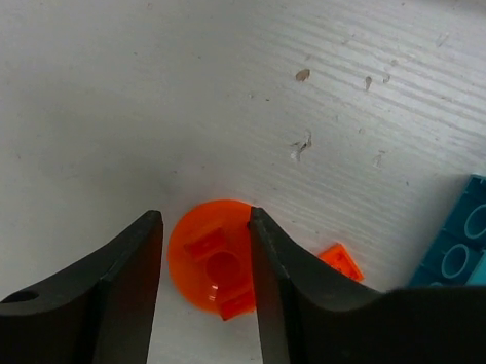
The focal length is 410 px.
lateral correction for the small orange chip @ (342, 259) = right
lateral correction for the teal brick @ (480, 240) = right
